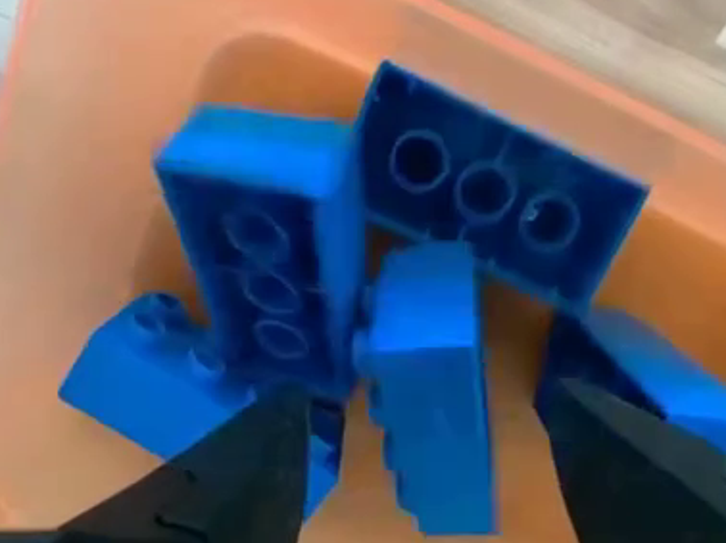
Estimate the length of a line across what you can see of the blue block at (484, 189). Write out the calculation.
Real size ≈ 2.5 cm
Endpoints: (460, 238), (515, 126)
Size in the image = √((515 − 460)² + (238 − 126)²) = 125 px
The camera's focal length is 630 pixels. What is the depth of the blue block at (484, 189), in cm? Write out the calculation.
Distance = focal length × real size / size in the image = 630 × 2.5 / 125 = 12.6 cm
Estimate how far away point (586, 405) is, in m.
0.090
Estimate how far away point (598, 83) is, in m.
0.151
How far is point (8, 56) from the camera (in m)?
0.152
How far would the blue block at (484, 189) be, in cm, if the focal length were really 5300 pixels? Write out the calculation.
Distance = focal length × real size / size in the image = 5300 × 2.5 / 125 = 106.0 cm
